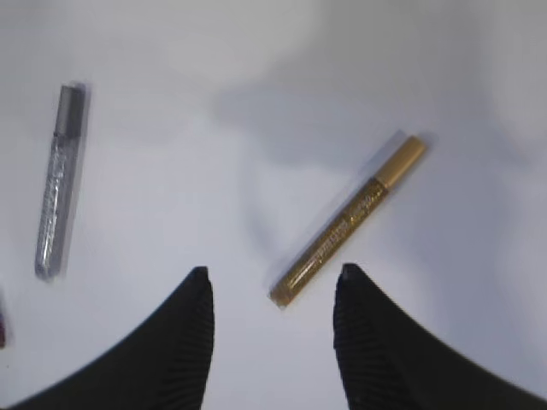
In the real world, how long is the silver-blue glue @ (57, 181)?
13.1 cm
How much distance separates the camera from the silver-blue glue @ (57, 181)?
27.9 cm
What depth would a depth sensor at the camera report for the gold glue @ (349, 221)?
24.8 cm
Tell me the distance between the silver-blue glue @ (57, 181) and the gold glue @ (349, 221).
19.2 cm
